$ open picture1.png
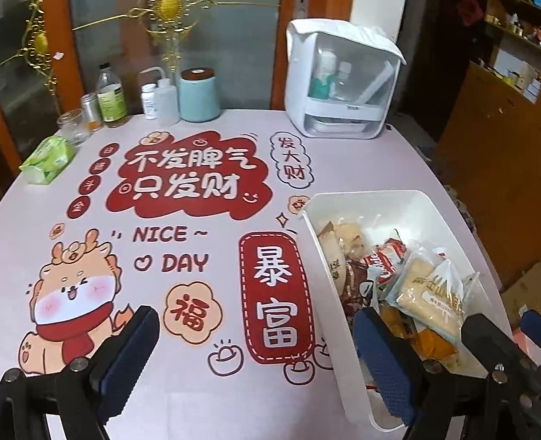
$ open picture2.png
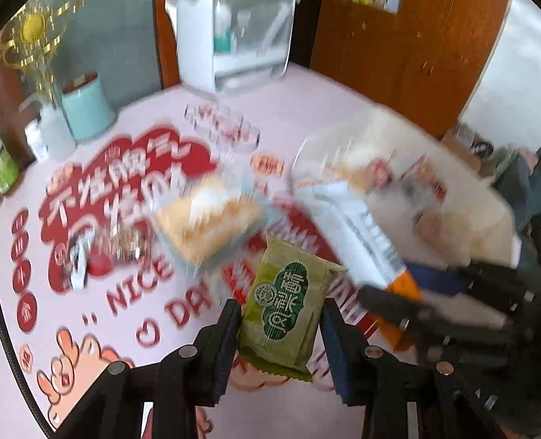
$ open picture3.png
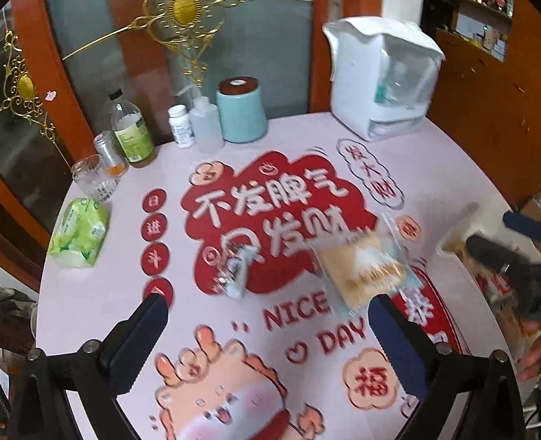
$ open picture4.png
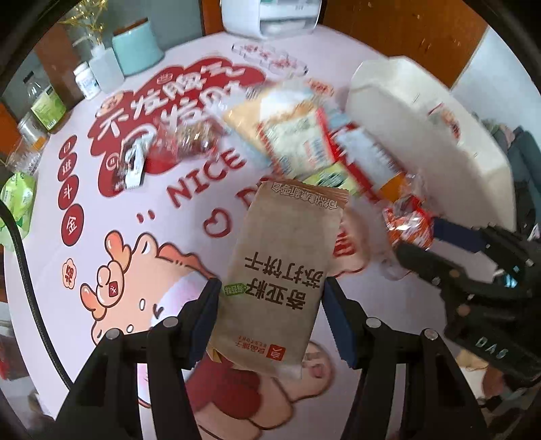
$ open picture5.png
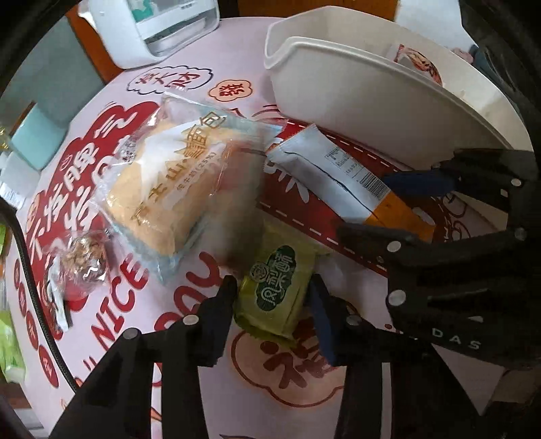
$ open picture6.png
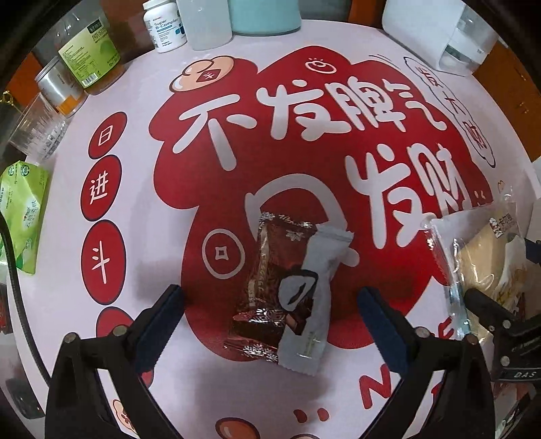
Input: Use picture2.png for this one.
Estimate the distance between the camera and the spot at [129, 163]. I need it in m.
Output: 0.368
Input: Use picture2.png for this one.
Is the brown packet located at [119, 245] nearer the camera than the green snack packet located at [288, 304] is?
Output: no
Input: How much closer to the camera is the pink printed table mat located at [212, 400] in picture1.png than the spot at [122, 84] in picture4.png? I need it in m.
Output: 0.039
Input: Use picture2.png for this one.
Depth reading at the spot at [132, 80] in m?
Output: 0.498
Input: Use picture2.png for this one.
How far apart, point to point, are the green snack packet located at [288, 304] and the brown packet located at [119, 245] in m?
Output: 0.233
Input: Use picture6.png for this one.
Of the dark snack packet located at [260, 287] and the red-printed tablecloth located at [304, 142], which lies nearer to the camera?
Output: dark snack packet
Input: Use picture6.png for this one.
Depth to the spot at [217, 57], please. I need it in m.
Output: 0.178
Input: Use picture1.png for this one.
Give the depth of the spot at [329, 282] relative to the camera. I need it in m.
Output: 0.288
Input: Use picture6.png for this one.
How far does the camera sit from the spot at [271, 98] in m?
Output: 0.153
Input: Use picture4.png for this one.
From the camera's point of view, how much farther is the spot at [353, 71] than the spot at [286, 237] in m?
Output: 0.208
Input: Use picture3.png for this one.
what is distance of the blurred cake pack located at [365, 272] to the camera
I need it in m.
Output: 0.316
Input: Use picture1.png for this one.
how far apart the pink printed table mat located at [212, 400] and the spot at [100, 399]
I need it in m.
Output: 0.257
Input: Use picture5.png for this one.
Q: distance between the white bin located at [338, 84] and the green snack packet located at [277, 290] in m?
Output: 0.136
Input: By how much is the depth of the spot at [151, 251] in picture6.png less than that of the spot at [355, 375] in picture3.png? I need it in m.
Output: 0.133
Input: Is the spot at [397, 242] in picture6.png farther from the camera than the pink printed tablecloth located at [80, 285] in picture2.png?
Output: no
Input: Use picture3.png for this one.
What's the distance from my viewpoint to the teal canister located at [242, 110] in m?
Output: 0.470
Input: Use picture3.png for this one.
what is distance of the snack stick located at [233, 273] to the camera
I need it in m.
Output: 0.335
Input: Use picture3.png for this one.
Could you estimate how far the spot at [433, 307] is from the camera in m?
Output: 0.297
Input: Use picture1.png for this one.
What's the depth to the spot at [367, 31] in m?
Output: 0.494
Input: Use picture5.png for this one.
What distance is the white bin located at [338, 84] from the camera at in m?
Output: 0.109
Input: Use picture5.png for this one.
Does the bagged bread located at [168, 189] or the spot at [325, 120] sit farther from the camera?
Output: spot at [325, 120]
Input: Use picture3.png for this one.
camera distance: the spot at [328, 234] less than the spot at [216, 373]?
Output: no
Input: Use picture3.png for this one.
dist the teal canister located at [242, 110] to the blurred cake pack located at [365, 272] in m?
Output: 0.393
